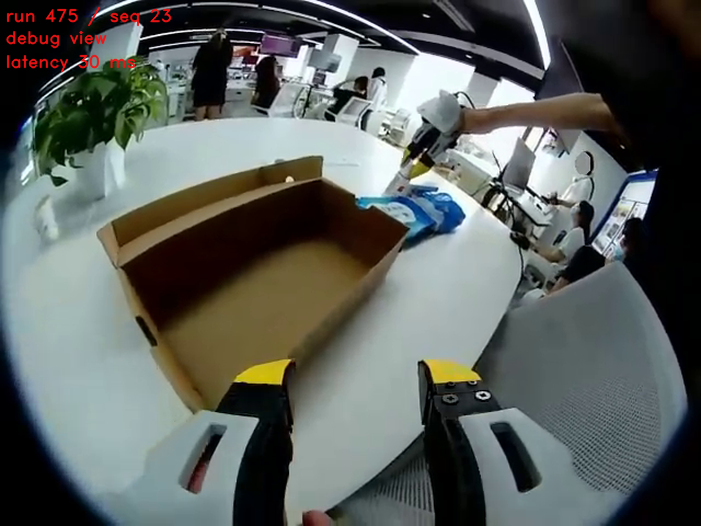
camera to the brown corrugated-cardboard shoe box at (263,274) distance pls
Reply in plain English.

The brown corrugated-cardboard shoe box at (263,274) is at a depth of 10.8 inches.

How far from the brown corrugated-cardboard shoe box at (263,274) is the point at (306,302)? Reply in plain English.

distance from the point at (306,302) to the brown corrugated-cardboard shoe box at (263,274) is roughly 2.6 inches

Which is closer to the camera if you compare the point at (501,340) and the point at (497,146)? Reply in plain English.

Of the two, the point at (501,340) and the point at (497,146), the one nearest the camera is the point at (501,340).

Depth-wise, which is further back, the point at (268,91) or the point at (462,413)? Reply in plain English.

Given the point at (268,91) and the point at (462,413), the farther one from the lens is the point at (268,91).

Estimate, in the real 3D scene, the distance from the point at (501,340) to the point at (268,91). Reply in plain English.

Going straight from the point at (501,340) to the point at (268,91) covers 112.0 inches.

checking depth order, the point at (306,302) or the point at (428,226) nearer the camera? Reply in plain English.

Checking the point at (306,302) against the point at (428,226), the one with less depth is the point at (306,302).

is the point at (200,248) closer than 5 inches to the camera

nope

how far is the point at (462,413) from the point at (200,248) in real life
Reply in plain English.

As the crow flies, the point at (200,248) to the point at (462,413) is 10.0 inches.

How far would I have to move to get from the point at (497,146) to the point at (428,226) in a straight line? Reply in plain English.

Taking depth into account, the point at (497,146) and the point at (428,226) are 185.6 inches apart.

